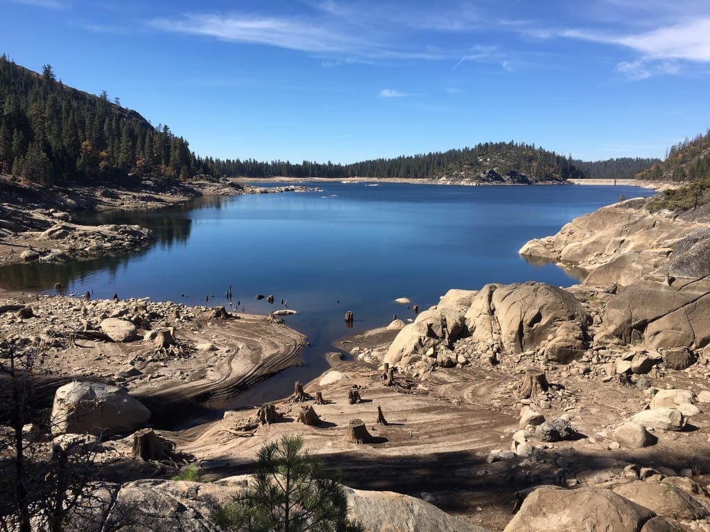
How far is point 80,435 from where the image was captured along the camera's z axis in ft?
41.7

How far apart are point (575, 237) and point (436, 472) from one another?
56.7 metres

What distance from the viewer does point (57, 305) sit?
32062 millimetres

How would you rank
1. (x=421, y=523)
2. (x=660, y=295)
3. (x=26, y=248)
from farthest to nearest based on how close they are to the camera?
(x=26, y=248) → (x=660, y=295) → (x=421, y=523)

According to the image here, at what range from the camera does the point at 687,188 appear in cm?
5631

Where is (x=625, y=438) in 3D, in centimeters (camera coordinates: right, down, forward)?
(778, 495, 1318)

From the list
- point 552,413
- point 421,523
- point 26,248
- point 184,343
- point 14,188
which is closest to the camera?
point 421,523

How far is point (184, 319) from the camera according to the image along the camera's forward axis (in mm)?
30547

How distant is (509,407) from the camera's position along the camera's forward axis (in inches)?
689

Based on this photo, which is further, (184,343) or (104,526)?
(184,343)

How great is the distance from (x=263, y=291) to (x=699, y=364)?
106 feet

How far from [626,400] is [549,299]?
6.21m

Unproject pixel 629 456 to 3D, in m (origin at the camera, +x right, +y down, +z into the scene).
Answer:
(7.48, 5.19, 12.51)

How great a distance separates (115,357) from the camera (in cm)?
2348

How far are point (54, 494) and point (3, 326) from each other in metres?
27.0

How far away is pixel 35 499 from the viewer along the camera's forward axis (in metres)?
4.95

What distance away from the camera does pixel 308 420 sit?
16.3 metres

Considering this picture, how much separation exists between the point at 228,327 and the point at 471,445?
19431 millimetres

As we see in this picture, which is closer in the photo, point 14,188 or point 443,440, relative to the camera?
point 443,440

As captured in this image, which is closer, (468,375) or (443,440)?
(443,440)

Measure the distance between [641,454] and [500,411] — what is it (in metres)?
5.30

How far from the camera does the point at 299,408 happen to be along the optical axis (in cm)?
1834

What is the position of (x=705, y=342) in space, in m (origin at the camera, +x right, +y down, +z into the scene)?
(14.38, 3.14, 18.83)
